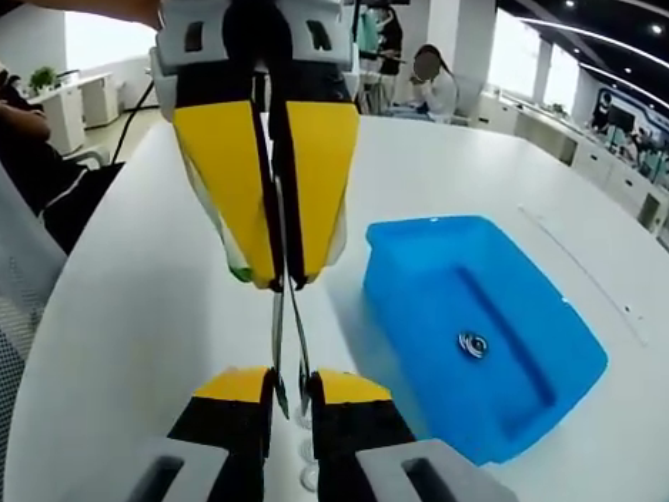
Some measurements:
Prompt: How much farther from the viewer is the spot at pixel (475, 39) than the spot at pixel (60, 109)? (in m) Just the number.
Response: 1.24

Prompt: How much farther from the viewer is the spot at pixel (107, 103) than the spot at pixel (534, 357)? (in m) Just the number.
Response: 2.48

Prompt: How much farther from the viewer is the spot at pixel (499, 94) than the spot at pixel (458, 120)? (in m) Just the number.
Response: 0.68

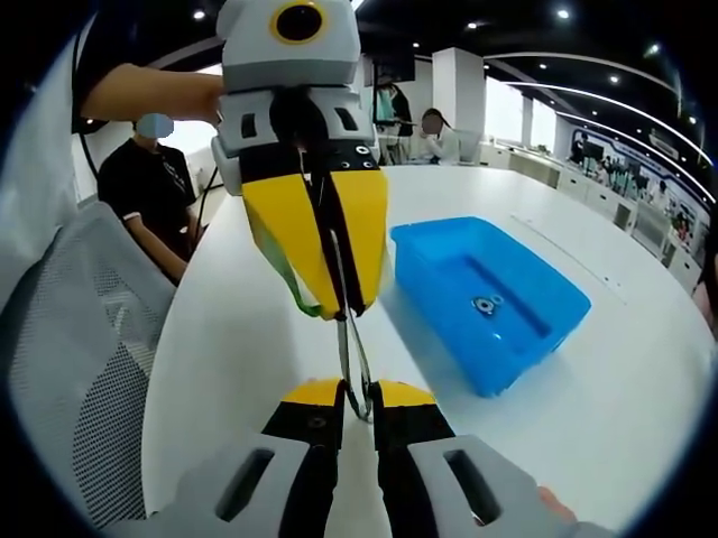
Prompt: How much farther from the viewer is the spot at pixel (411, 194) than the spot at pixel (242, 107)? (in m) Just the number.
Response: 0.39

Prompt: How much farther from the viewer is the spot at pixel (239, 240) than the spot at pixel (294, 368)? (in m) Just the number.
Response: 0.17

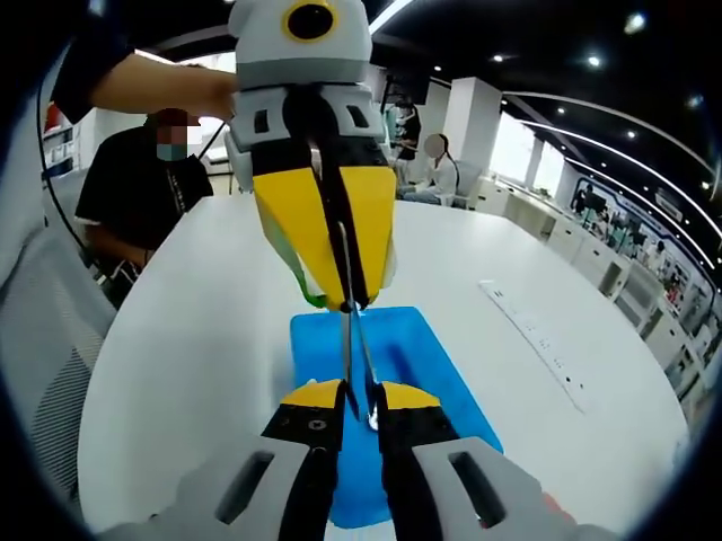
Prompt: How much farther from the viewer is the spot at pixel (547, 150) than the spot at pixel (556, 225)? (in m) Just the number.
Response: 1.83

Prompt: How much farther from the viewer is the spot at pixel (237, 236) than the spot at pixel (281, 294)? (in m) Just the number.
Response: 0.11

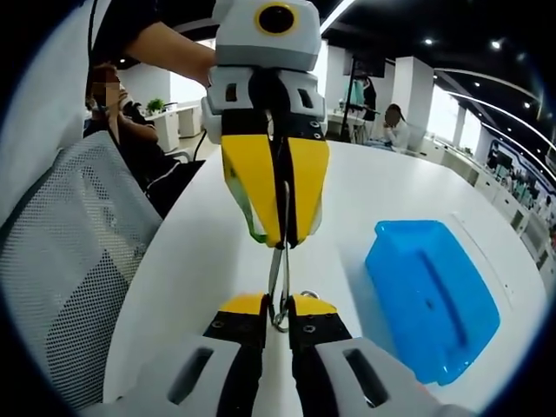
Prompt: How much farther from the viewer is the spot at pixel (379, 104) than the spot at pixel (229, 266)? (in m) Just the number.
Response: 3.04

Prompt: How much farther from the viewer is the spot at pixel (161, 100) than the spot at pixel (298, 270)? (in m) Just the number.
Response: 2.24

